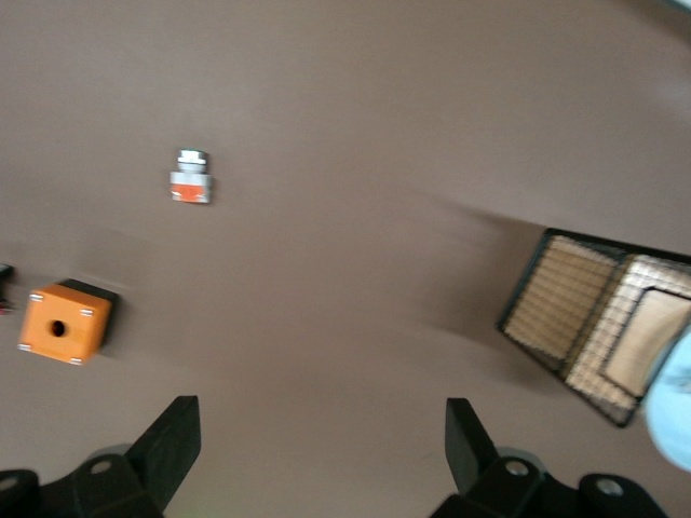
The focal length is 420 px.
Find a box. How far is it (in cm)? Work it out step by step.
Location: (65, 322)
Edge pixels: (55, 358), (75, 288)
Apparent span = sqrt((75 - 55)^2 + (358 - 288)^2) = 73 px
Real span ≈ 8.5 cm
Distance = focal length * real span / apparent span = 420 * 8.5 / 73 = 48.9 cm
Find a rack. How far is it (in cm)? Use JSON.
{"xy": [593, 325], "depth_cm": 42.8}
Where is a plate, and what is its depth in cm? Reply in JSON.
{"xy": [675, 408], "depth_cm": 45.0}
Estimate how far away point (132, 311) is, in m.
0.554
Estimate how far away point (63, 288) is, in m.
0.506
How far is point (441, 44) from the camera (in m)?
0.515
